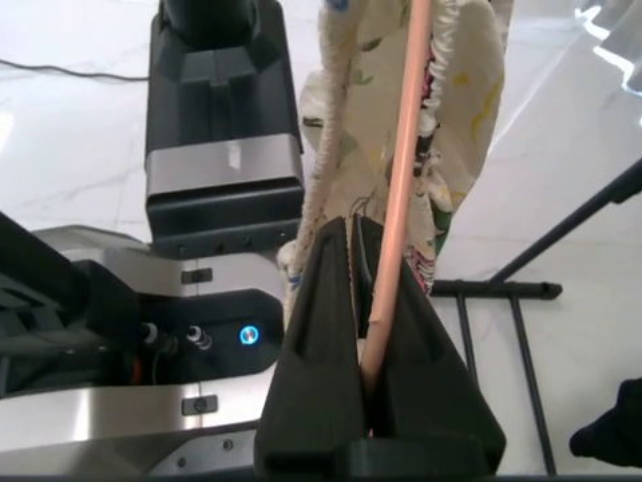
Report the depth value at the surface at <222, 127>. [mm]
426

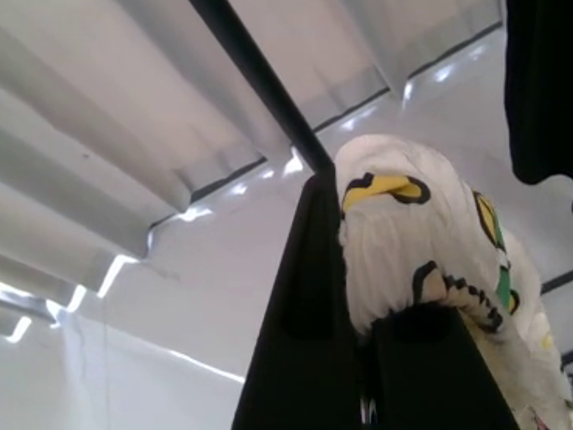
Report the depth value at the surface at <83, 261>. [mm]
1592

